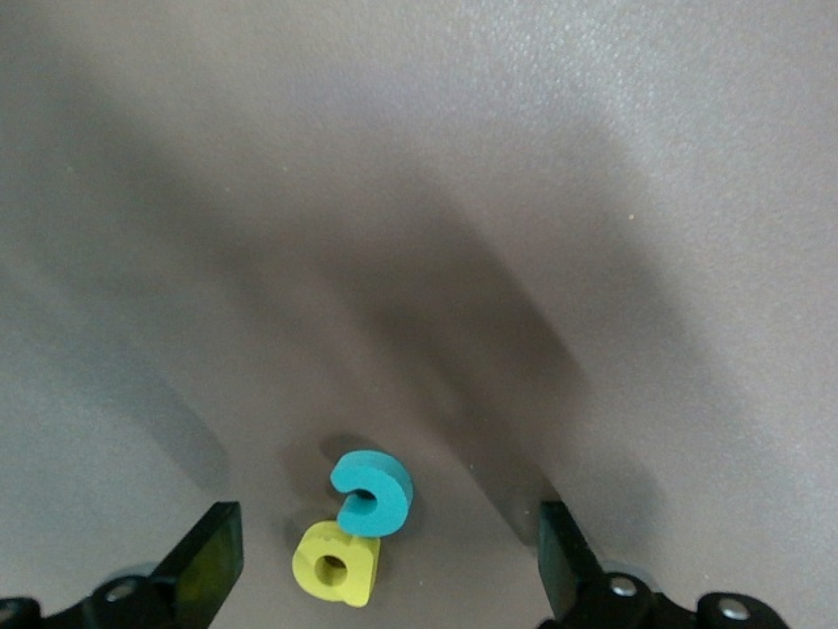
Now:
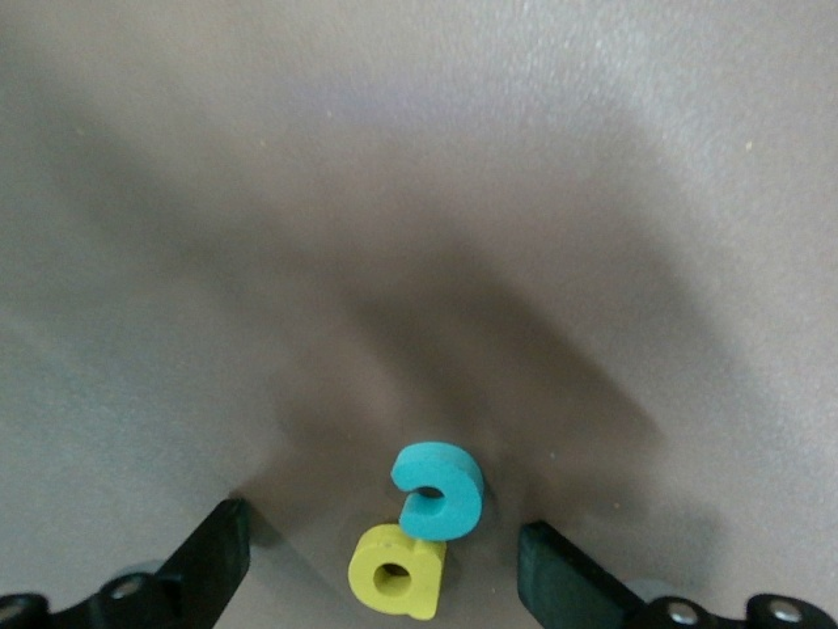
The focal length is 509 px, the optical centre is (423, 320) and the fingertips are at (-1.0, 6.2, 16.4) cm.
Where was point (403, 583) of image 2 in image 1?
[341, 574]
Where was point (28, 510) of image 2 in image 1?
[6, 497]
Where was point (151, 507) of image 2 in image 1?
[120, 498]
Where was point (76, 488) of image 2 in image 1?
[52, 477]
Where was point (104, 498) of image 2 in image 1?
[76, 488]
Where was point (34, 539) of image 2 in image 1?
[10, 524]
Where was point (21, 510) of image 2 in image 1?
out of view
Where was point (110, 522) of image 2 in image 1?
[81, 509]
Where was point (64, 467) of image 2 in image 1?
[42, 458]
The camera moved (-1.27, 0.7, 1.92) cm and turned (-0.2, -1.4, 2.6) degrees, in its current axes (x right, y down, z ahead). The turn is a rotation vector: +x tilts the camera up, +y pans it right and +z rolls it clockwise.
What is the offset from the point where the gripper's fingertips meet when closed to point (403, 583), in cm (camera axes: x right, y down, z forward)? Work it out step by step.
In image 1: (341, 574)
Lens distortion: small
Without the rotation = (341, 574) rotated by (0.2, 1.4, -2.6) degrees = (365, 574)
Shift in x = 365 - 403 = -38 px
Pixels from centre = 365 - 423 = -58 px
Depth = (focal length · move right - pixels from centre · move ahead) / shift = (509 · (-1.27) - (-58) · 1.92) / (-38) = (-646.43 - (-111.36)) / (-38) = -535.07 / (-38) = 14.1 cm
Right of the camera = (x - centre x) · depth / focal length = (403 - 423) · 14.1 / 509 = -0.6 cm
Down from the camera = (y - centre y) · depth / focal length = (583 - 320) · 14.1 / 509 = 7.3 cm
From the fingertips = (right, down, depth) - fingertips = (-0.6, 7.3, 14.1) - (-1.0, 6.2, 16.4) = (0.4, 1.1, -2.3) cm
Between the fingers? yes
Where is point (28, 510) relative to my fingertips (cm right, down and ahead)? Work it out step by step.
In image 1: (6, 497)
Lens distortion: small
Without the rotation = (6, 497) rotated by (0.2, 1.4, -2.6) degrees = (35, 510)
Shift in x = 35 - 28 = 7 px, too small to triangulate
Estimated depth ≈ 15.6 cm
Right of the camera = (x - centre x) · depth / focal length = (28 - 423) · 15.6 / 509 = -12.1 cm
Down from the camera = (y - centre y) · depth / focal length = (510 - 320) · 15.6 / 509 = 5.8 cm
From the fingertips = (right, down, depth) - fingertips = (-12.1, 5.8, 15.6) - (-1.0, 6.2, 16.4) = (-11.1, -0.4, -0.8) cm
Between the fingers? no
